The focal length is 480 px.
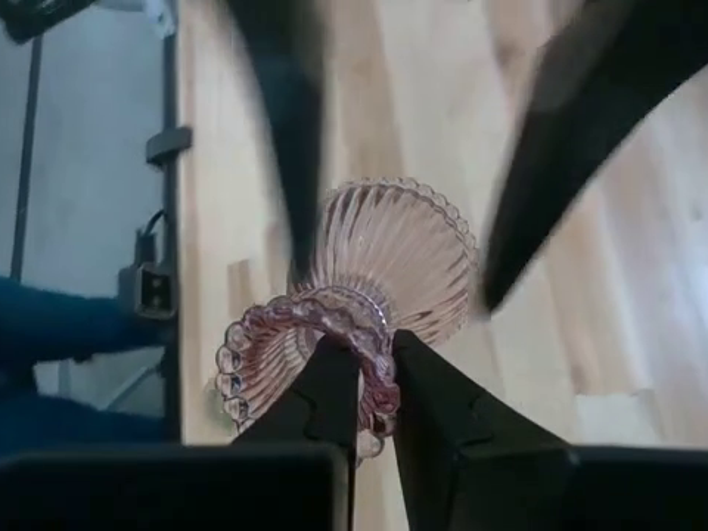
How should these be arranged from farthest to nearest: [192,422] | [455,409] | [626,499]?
[192,422] → [455,409] → [626,499]

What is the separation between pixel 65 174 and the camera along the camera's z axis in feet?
6.227

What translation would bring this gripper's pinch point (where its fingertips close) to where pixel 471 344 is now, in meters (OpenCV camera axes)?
(0.079, 0.037, 0.237)

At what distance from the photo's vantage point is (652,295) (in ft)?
1.031

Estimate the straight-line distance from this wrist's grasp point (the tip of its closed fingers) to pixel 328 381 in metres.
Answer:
0.033

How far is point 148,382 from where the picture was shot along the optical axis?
1.440 meters

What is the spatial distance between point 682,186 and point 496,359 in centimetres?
16.5

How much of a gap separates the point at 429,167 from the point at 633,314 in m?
0.178

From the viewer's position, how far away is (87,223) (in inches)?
69.97

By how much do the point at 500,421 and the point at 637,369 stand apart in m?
0.291

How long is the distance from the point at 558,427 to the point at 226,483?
32.7 centimetres

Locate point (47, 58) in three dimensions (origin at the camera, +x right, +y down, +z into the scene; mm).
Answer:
(-1433, -971, 2148)

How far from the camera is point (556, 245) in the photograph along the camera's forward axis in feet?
1.121

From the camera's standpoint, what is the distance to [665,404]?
29.8 cm

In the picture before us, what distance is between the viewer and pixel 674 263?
0.314m

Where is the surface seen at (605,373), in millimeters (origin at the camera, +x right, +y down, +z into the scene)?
(160, 69, 313)

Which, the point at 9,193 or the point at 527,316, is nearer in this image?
the point at 527,316

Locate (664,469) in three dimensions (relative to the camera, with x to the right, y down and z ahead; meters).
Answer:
(0.022, 0.015, 0.036)

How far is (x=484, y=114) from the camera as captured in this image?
0.383 meters

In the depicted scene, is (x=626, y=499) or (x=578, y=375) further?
(x=578, y=375)

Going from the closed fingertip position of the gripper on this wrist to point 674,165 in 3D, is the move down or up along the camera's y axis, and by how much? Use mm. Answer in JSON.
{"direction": "up", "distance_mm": 85}

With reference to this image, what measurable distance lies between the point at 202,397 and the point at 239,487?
41.4 centimetres

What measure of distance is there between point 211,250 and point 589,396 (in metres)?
0.332

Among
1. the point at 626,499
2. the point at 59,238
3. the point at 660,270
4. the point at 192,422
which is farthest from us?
the point at 59,238

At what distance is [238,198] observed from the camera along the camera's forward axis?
452 millimetres

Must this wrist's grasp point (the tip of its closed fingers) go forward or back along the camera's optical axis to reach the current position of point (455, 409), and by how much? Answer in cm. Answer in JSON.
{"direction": "back", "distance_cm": 4.0}

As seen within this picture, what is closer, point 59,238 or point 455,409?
point 455,409
